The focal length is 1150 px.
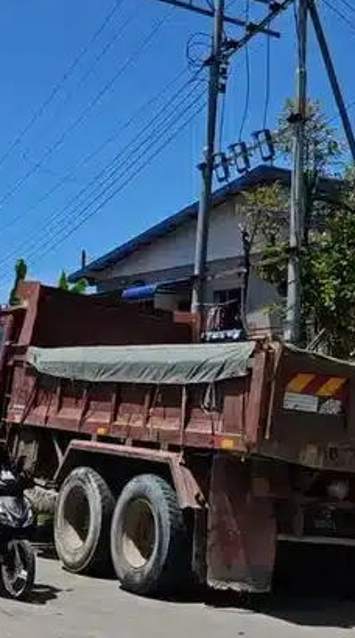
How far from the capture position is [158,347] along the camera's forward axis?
11235mm

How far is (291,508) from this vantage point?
10084 mm

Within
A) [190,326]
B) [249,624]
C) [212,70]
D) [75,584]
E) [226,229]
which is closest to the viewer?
[249,624]

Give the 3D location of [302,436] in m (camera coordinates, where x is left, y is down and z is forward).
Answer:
(-1.03, 0.96, 9.42)

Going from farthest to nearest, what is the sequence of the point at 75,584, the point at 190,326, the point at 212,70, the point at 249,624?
the point at 212,70
the point at 190,326
the point at 75,584
the point at 249,624

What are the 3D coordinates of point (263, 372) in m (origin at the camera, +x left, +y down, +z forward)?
(-0.70, 0.44, 9.36)

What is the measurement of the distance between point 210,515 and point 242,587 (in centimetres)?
67

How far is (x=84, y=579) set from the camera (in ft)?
38.1

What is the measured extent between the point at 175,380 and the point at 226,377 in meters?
0.91

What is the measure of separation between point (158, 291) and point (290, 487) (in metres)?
21.2

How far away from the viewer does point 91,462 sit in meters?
12.3

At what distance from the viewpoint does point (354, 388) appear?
32.1 ft

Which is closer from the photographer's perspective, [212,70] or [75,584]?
[75,584]

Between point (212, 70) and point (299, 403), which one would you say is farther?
point (212, 70)

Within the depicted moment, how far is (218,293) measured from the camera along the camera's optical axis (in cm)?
3011

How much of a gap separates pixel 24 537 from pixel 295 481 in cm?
255

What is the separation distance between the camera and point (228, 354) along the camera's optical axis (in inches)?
388

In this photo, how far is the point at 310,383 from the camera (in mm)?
9537

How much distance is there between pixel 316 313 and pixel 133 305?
18.7 feet

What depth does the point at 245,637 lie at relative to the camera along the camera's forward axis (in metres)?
8.82

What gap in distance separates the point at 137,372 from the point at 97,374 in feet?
2.83

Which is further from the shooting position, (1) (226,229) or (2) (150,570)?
(1) (226,229)

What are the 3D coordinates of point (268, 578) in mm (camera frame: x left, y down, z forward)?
(-792, 2236, 9823)
